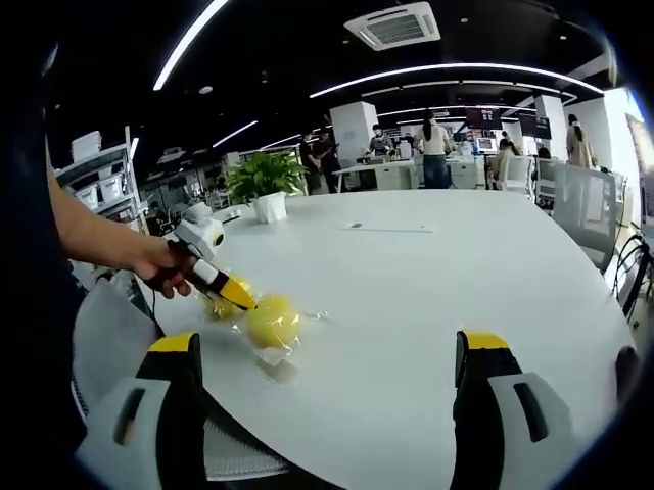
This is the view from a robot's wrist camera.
**Question:** Could you estimate how far the wide white counter at (439, 296) is from the camera? Measure in inches. Roughly is fine. Number only.
**Answer:** 12

**Question:** From the camera, how far is the potted plant at (266, 182)? Measure in inches. Roughly is fine. Number only.
**Answer:** 34

**Question:** Order the surface at (401, 364) and the surface at (385, 343) by distance to the camera: which is closest?
**Answer:** surface at (401, 364)

**Question:** What distance is the surface at (449, 207) from the camera at? Measure in inches. Roughly is fine. Number only.
**Answer:** 29

